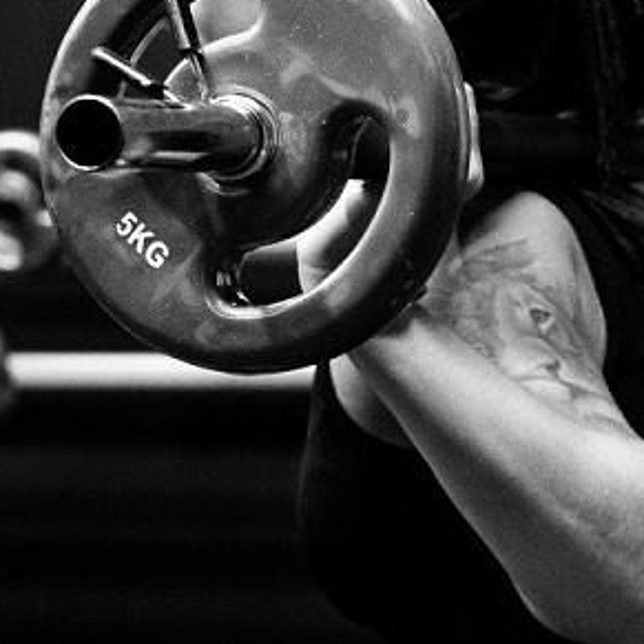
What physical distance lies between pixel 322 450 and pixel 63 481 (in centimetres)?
321

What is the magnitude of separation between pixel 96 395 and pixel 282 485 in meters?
0.45

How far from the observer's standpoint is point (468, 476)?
123cm

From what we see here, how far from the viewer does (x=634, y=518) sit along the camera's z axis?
124 centimetres

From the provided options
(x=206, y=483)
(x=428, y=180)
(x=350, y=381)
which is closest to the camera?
(x=428, y=180)

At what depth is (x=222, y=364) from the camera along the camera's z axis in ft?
4.01

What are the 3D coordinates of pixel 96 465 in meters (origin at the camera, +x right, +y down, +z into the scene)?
(-0.48, 0.31, 4.57)

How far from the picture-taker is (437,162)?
46.3 inches

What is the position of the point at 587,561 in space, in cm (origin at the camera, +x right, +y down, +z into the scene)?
(15, 14, 124)

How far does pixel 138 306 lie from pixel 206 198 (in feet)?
0.25

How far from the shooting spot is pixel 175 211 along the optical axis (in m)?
1.25

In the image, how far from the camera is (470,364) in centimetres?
125

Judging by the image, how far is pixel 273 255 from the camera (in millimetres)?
3629

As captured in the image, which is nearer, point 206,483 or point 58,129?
point 58,129

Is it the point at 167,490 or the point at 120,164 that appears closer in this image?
the point at 120,164

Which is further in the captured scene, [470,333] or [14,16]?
[14,16]

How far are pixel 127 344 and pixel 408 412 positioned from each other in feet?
11.4

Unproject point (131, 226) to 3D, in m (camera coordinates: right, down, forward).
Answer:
(-0.11, -0.06, 1.25)

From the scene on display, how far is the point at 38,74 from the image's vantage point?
462 centimetres

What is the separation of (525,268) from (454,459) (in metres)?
0.18

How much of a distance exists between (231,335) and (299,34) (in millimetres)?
177

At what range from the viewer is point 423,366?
4.05ft

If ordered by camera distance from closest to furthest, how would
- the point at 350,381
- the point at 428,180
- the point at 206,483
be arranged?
the point at 428,180
the point at 350,381
the point at 206,483
